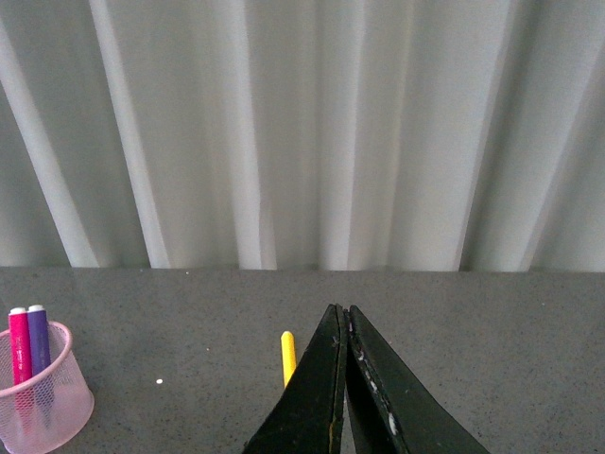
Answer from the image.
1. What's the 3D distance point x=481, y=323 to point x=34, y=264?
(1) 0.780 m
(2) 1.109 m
1
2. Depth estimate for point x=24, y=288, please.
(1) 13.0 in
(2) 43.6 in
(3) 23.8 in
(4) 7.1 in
3
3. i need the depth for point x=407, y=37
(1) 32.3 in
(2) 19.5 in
2
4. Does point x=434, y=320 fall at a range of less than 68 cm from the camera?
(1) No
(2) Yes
2
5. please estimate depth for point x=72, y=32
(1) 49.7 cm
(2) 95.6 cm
1
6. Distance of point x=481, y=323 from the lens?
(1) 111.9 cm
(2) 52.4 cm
2
